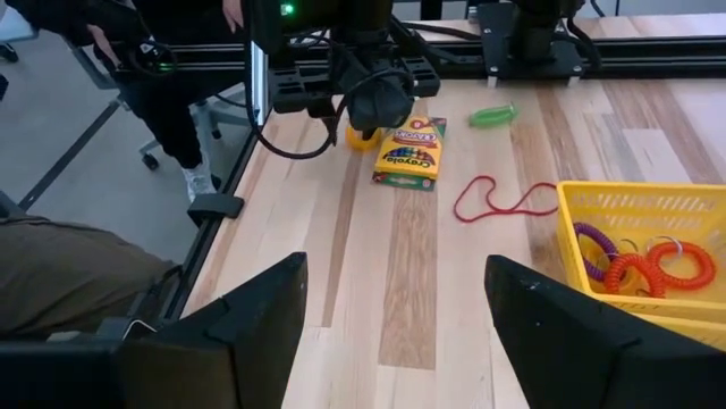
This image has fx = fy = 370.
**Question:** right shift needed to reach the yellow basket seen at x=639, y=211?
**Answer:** Yep

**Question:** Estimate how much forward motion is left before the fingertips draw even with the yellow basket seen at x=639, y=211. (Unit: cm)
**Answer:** About 21.3 cm along the axis.

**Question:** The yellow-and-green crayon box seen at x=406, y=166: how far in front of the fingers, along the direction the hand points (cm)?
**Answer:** Approximately 31.0 cm.

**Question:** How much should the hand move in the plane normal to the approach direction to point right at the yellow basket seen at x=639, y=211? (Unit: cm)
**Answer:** Aligning the claw with the yellow basket seen at x=639, y=211 in the gripper's own frame takes 24.0 cm to the right and 6.6 cm down.

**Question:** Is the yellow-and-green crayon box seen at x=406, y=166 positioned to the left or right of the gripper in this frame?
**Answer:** Hmm, right.

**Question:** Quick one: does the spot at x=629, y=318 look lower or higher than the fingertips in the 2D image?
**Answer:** In the 2D image, the spot at x=629, y=318 appears lower than the fingertips.

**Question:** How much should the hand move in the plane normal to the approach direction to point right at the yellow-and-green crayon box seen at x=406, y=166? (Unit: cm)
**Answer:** Shift 3.8 cm to the right and 4.9 cm down.

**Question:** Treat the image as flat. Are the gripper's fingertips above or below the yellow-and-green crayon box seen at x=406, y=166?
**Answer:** The gripper's fingertips appear below the yellow-and-green crayon box seen at x=406, y=166 in the image.

